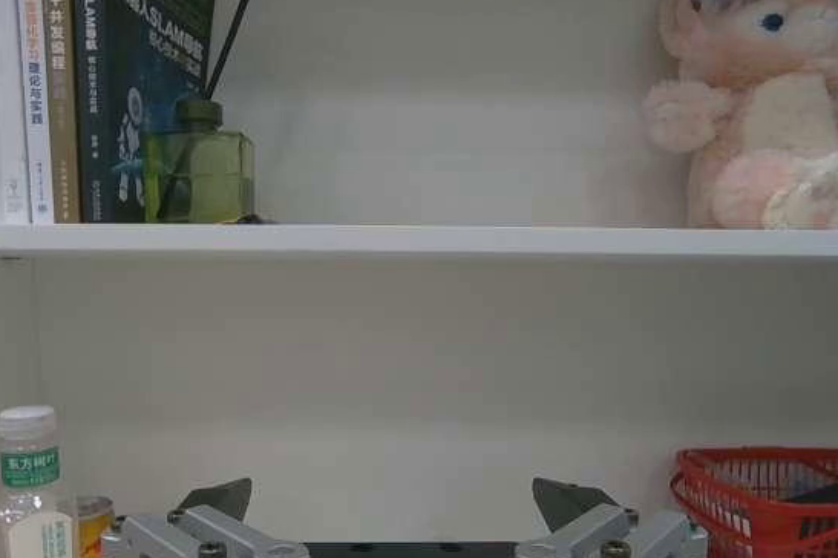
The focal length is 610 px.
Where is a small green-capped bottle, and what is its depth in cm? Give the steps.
Location: (199, 175)
Endpoints: (144, 160), (253, 160)
Size in the image = 253 - 144 = 109 px
Real size ≈ 9.3 cm
Distance = focal length × real size / size in the image = 610 × 9.3 / 109 = 52.0 cm
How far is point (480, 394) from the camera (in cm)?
68.4
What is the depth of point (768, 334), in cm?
68.3
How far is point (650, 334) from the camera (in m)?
0.680
